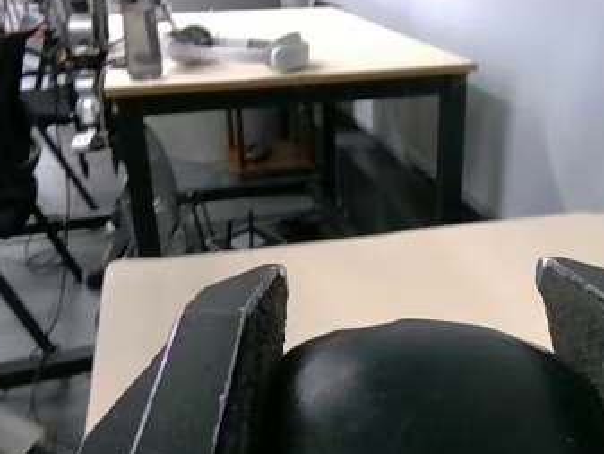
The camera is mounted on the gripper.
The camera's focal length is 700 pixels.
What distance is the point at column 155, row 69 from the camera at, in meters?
1.553 meters.
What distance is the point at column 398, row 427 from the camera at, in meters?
0.069 meters.
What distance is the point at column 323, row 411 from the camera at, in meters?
0.073 meters.
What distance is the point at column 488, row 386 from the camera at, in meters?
0.074 meters.
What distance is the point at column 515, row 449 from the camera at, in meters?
0.067 meters.
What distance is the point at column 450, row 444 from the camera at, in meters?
0.067 meters.
